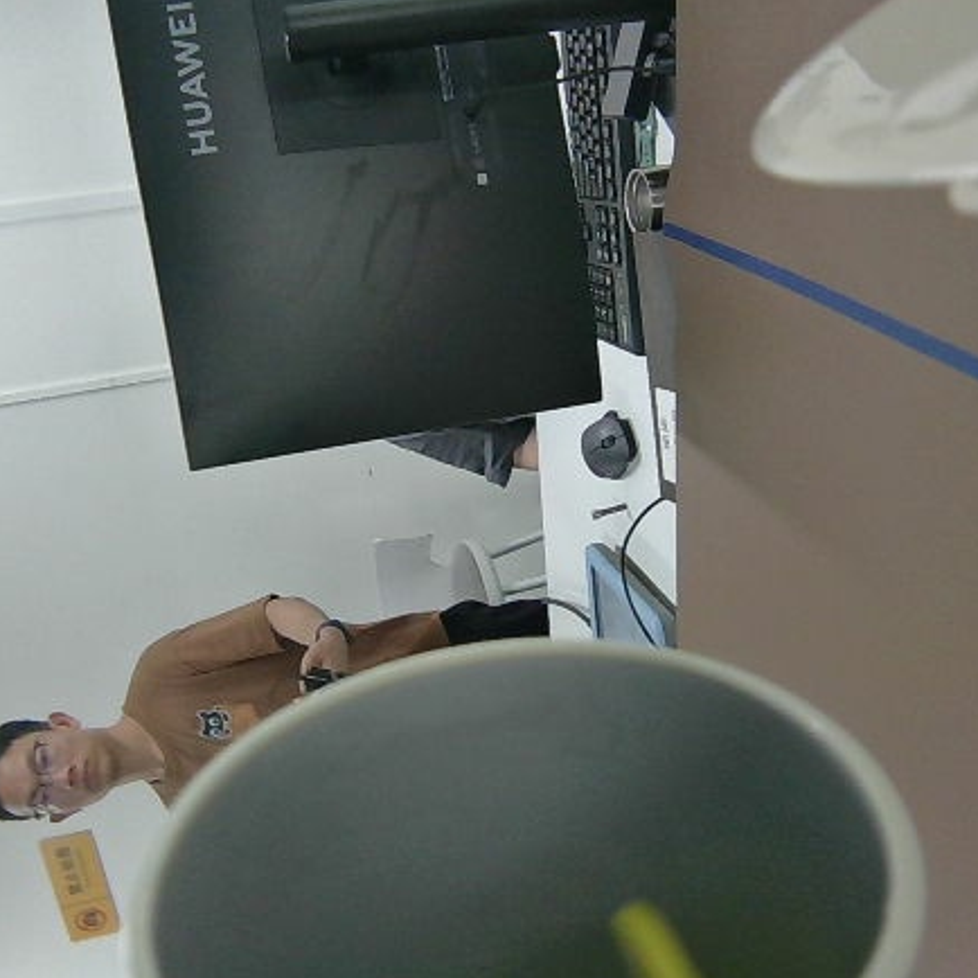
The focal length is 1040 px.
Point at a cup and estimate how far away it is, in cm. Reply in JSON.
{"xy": [517, 823], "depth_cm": 17.5}
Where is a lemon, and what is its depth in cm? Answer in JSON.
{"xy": [659, 961], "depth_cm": 17.5}
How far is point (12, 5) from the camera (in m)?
2.277
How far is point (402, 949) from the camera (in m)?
0.172
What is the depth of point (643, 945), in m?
0.179
